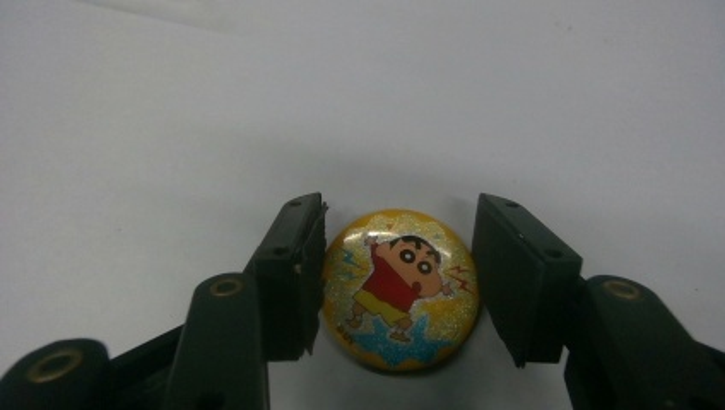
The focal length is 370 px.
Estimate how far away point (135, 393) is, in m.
0.060
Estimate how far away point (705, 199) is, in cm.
12.3
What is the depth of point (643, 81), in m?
0.145
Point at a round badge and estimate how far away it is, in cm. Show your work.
Location: (399, 272)
Endpoints: (400, 210), (400, 369)
Apparent span = 369 − 210 = 159 px
Physical span ≈ 3.7 cm
Distance from the camera = focal length × physical span / apparent span = 370 × 3.7 / 159 = 8.6 cm
